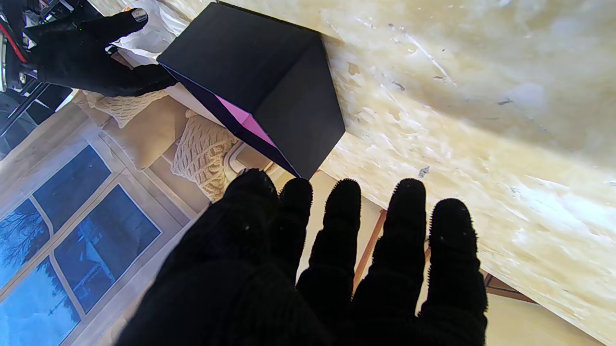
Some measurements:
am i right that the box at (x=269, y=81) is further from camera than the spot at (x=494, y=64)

yes

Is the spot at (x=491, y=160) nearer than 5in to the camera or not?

no

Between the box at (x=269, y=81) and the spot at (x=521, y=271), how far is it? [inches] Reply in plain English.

Measured point to point, the spot at (x=521, y=271) and the box at (x=269, y=81) are 13.9in apart.

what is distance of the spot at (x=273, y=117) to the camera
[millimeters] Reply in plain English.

The distance between the lens and the spot at (x=273, y=117) is 188mm.

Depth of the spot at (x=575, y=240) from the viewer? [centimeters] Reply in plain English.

The spot at (x=575, y=240) lies at roughly 19.0cm from the camera.

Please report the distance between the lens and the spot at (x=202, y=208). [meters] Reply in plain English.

In camera coordinates, the spot at (x=202, y=208) has a depth of 0.590m.

